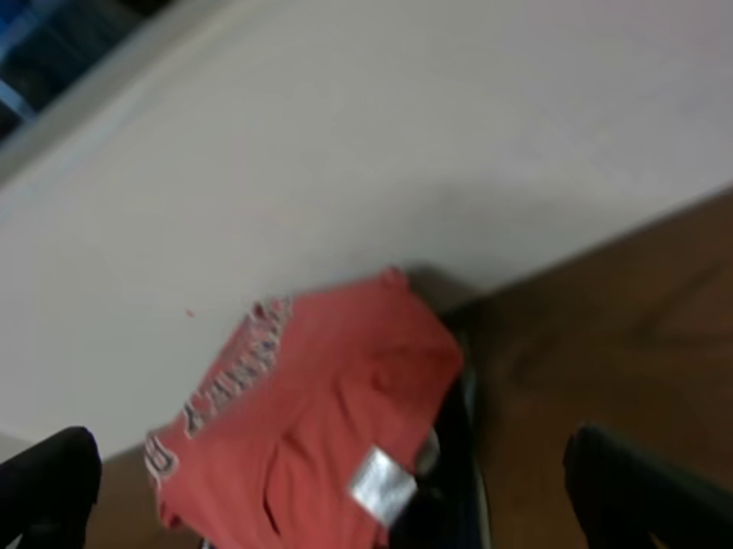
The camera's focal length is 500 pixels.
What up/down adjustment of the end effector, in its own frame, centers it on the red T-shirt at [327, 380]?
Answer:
down 14.8 cm
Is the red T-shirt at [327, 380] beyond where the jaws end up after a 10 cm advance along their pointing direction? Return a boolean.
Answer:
true
